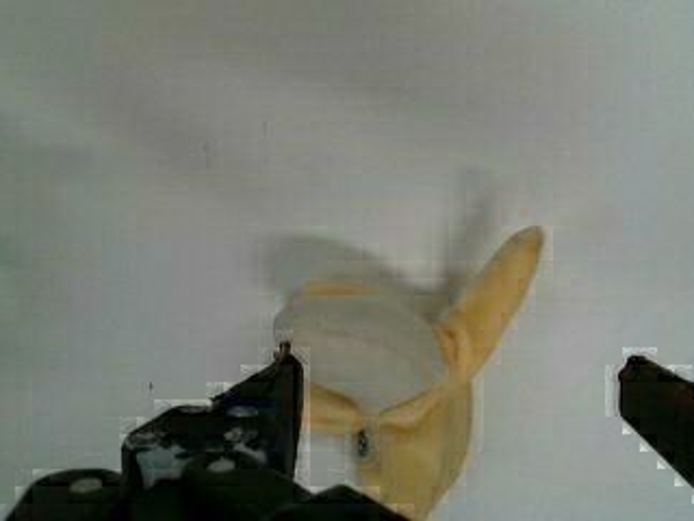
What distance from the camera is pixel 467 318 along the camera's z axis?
239 millimetres

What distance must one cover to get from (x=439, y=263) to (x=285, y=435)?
14.0cm

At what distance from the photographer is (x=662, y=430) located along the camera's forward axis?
0.149 metres

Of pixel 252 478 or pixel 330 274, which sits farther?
pixel 330 274

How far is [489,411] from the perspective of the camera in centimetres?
23.9

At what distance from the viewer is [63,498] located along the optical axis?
0.302 feet

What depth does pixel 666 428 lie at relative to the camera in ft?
0.484

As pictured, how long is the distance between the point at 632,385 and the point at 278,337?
0.125 m

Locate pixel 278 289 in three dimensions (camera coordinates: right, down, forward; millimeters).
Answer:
(-25, 11, 246)

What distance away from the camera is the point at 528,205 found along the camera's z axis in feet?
0.824

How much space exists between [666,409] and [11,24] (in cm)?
25.1

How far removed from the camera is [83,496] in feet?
0.303

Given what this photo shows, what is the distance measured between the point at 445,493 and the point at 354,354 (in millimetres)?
59

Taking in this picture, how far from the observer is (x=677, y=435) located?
0.145 meters

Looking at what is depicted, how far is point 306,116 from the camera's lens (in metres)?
0.249

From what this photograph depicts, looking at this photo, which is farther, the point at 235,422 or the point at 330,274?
the point at 330,274

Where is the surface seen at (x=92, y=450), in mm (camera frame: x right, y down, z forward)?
(-91, 68, 239)

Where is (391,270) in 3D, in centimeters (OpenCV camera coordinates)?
(1.6, 0.4, 24.9)

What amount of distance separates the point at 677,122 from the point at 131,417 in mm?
229
